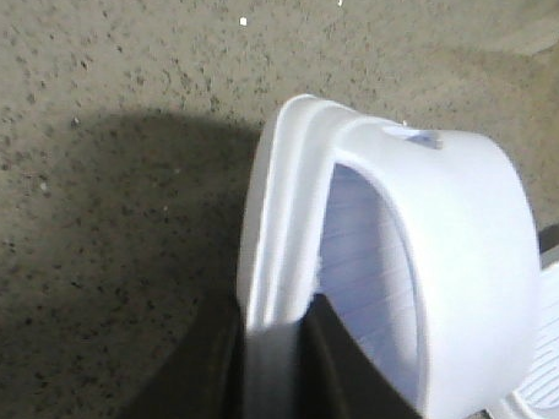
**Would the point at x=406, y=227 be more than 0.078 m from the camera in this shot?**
yes

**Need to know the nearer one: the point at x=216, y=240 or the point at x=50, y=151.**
The point at x=50, y=151 is in front.

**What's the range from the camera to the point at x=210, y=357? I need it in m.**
0.088 m, roughly.

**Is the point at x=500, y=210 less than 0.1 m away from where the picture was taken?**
no

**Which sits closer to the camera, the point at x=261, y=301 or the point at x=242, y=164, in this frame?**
Going with the point at x=261, y=301.

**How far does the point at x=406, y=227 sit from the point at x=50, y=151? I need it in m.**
About 0.114 m.

